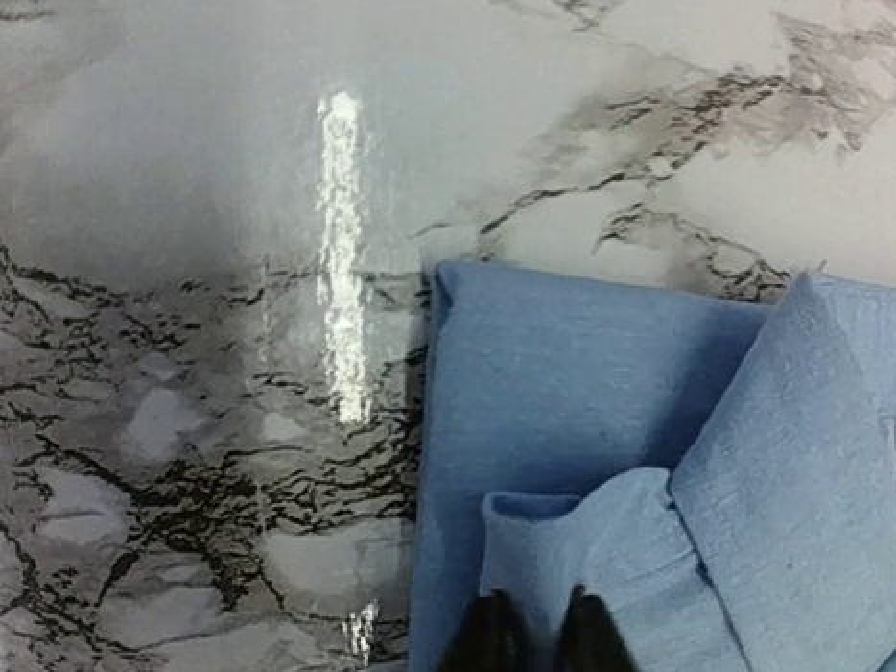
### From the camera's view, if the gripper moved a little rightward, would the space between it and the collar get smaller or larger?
smaller

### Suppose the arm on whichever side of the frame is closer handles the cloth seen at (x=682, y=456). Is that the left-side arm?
no

